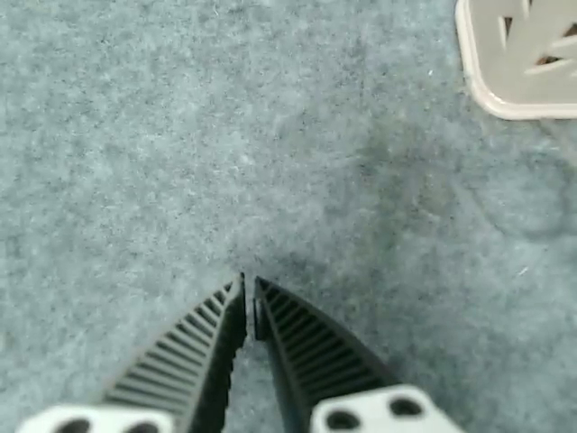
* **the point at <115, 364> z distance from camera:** 14.7 centimeters.
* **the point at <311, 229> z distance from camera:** 15.8 centimeters.
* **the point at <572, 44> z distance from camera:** 14.1 centimeters.
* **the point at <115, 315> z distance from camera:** 15.2 centimeters.
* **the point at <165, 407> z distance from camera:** 7.7 centimeters.
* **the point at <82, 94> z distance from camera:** 17.6 centimeters.
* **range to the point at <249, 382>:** 14.5 centimeters.
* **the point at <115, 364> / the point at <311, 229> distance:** 8.7 centimeters.
